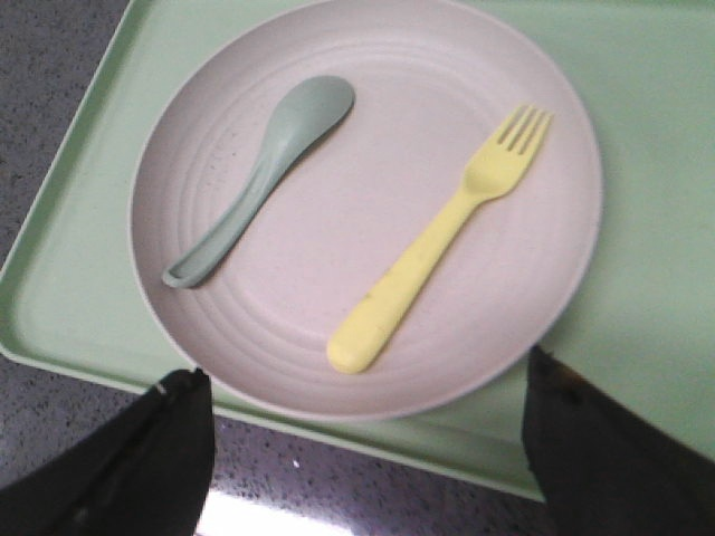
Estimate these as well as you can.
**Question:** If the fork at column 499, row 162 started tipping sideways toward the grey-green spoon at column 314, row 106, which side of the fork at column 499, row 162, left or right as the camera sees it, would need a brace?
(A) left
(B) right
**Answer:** A

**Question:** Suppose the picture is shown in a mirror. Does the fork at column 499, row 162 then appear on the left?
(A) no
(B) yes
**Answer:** B

